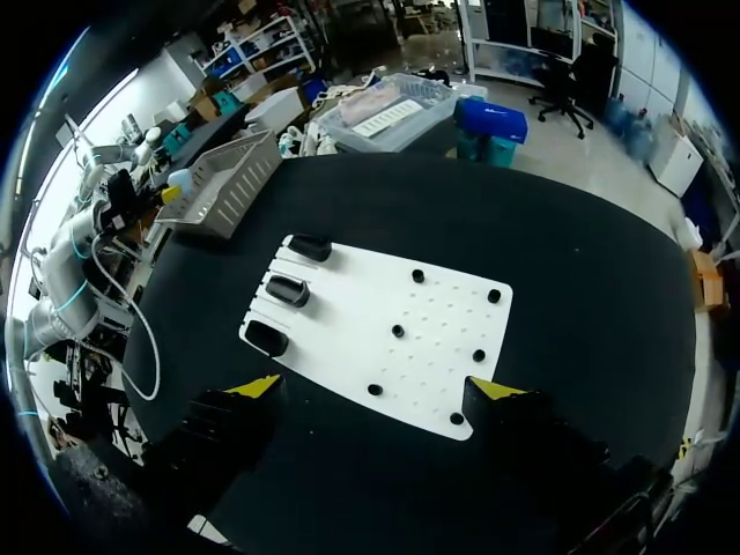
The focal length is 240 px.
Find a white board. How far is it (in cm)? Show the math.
Pixel: (342, 347)
Opposite edges: (351, 399), (397, 258)
Span in pixels = sqrt((397 - 351)**2 + (399 - 258)**2) = 148 px
True span ~ 15.6 cm
Distance = focal length * true span / span in pixels = 240 * 15.6 / 148 = 25.3 cm
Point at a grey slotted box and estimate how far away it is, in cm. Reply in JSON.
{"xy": [232, 172], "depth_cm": 33.8}
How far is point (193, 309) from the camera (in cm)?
34.6
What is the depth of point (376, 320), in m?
0.246
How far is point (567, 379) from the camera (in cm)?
17.5
